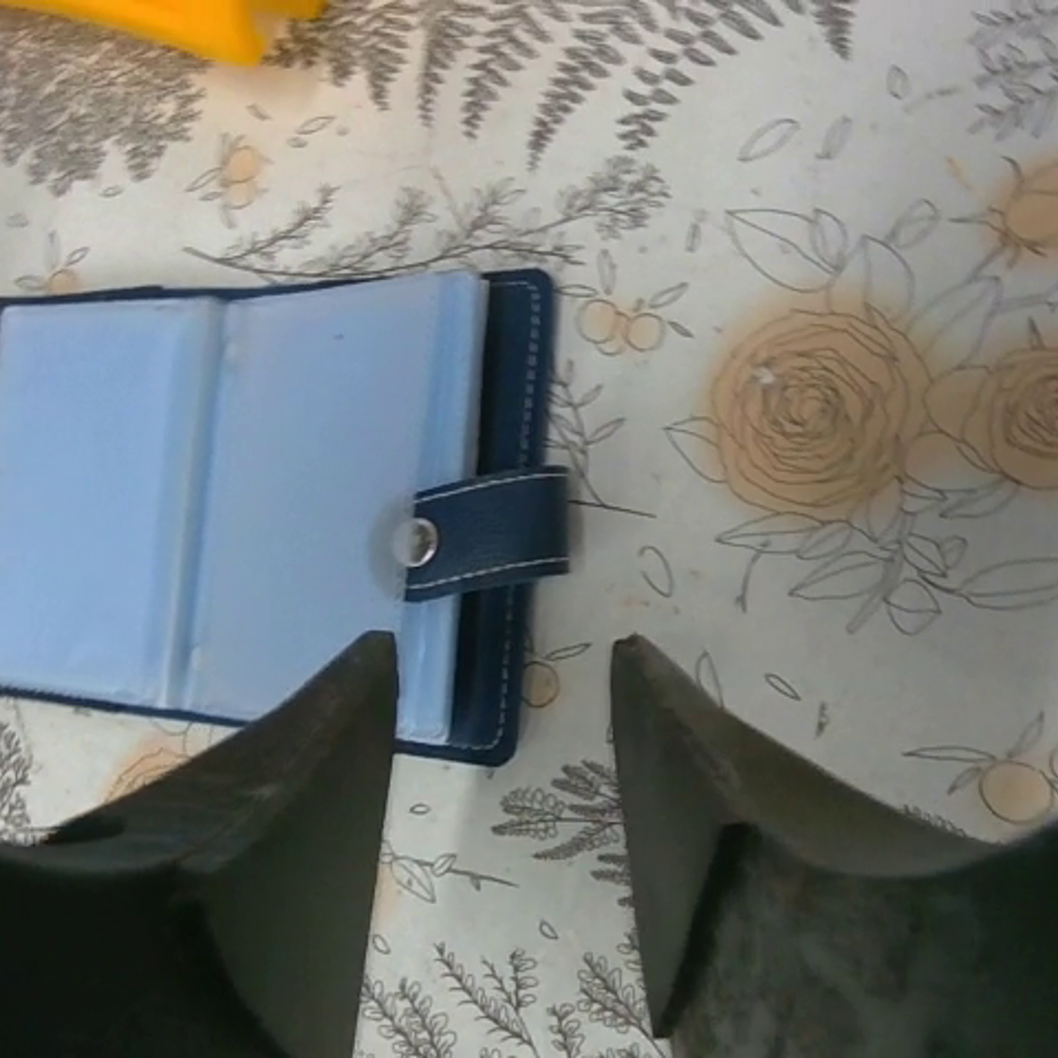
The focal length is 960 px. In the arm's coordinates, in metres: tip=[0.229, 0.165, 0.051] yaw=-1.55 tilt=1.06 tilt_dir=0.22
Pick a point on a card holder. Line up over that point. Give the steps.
Card holder: at (488, 530)
Spot straight below the gripper: (588, 662)
Offset right in the picture: about -0.013 m
Offset up in the picture: about 0.025 m
Picture right, in the arm's axes = (cos(yaw), sin(yaw)) = (cos(-1.55), sin(-1.55)) = (0.021, -1.000)
Picture up, in the arm's axes = (-sin(yaw), cos(yaw)) = (1.000, 0.021)
Move = offset right * picture right + offset up * picture up = -0.013 * (0.021, -1.000) + 0.025 * (1.000, 0.021) = (0.025, 0.014) m
Goal = tip + move = (0.229, 0.165) + (0.025, 0.014) = (0.254, 0.179) m
Length of the move = sqrt(0.025^2 + 0.014^2) = 0.029 m
Lined up to begin with (within 0.02 m)? 0.029 >= 0.02, so no
